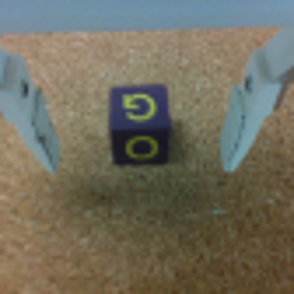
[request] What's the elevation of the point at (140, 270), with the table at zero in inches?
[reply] It's 0.0 inches up.
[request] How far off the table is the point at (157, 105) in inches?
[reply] Its height is 1.4 inches.
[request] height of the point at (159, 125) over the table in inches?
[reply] Its height is 1.4 inches.
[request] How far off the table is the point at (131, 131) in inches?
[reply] It's 1.2 inches up.
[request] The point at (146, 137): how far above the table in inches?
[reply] Its height is 1.1 inches.
